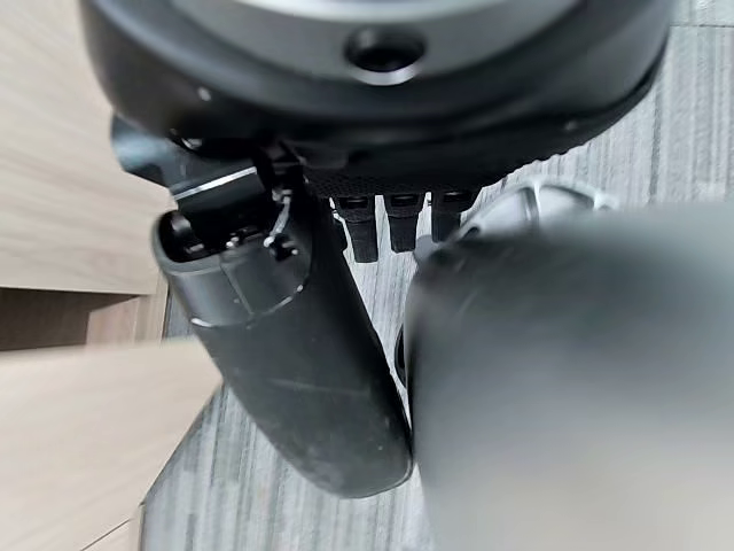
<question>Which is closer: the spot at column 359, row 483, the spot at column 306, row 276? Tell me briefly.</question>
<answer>The nearer one is the spot at column 306, row 276.</answer>
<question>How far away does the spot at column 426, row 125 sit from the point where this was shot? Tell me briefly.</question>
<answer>Roughly 49 millimeters.</answer>
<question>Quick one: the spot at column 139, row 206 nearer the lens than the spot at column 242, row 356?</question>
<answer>No</answer>
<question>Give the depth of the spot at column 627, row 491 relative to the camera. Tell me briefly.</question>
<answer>It's roughly 68 millimeters from the lens.</answer>
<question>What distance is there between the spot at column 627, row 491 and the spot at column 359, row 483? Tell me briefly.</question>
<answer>It's about 61 millimeters.</answer>
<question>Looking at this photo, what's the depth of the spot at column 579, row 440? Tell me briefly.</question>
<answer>75 millimeters, roughly.</answer>
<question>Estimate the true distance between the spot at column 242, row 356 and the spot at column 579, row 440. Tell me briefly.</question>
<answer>Approximately 74 millimeters.</answer>
